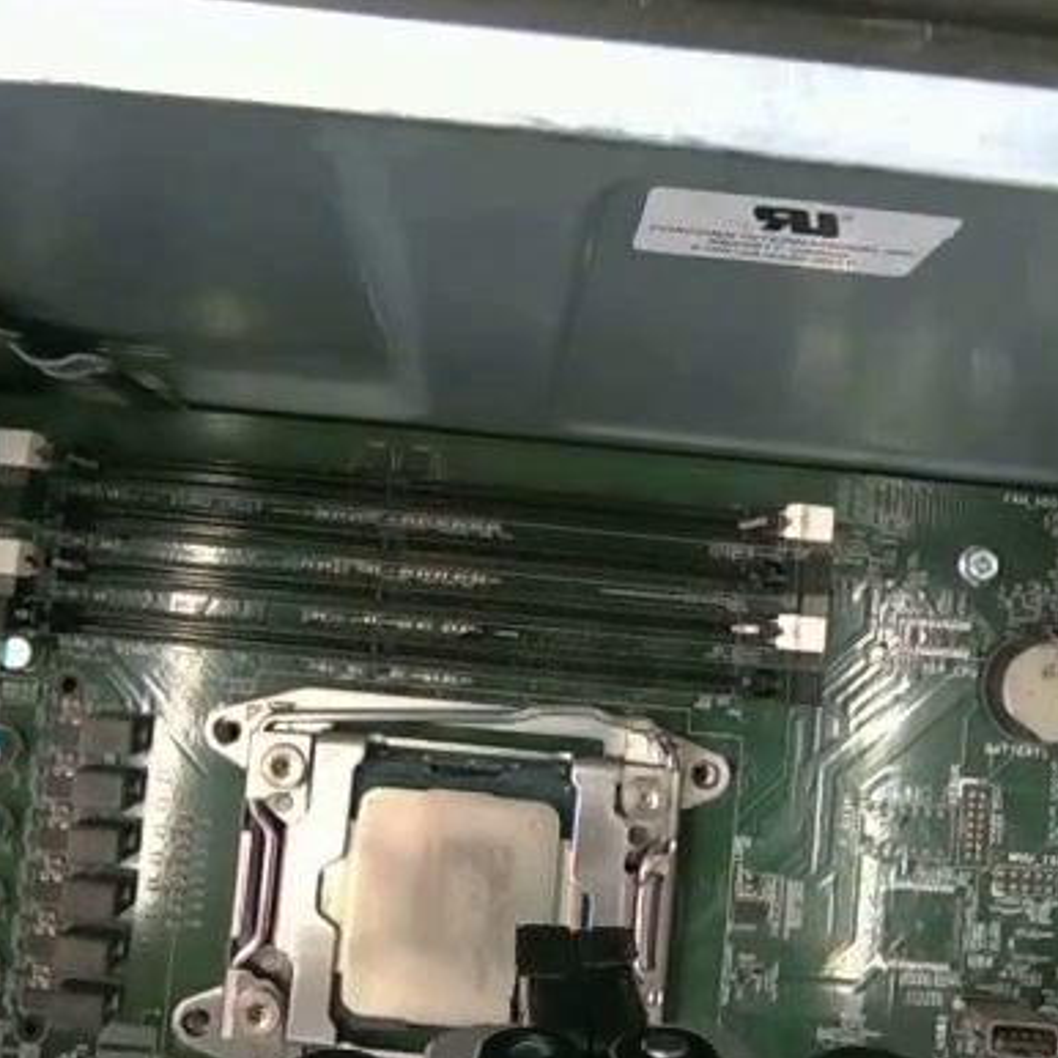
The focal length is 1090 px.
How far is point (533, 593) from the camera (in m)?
0.214
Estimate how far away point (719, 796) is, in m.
0.214
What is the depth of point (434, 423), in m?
0.217
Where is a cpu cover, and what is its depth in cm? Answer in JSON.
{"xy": [275, 853], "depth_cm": 20.6}
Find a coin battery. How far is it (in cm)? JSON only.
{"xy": [1042, 689], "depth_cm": 21.1}
